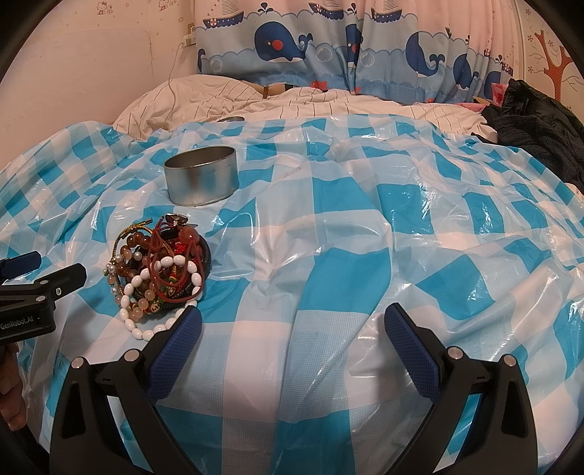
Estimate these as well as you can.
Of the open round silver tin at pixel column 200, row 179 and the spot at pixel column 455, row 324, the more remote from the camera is the open round silver tin at pixel column 200, row 179.
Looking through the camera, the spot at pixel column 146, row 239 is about 6.3 inches away.
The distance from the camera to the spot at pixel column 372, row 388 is 3.4 inches.
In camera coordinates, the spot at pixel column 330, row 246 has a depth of 6.4 inches.
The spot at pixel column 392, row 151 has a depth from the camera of 10.5 inches.
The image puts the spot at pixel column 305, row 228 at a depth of 7.2 inches.
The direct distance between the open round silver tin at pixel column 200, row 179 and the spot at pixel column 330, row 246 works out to 6.7 inches.
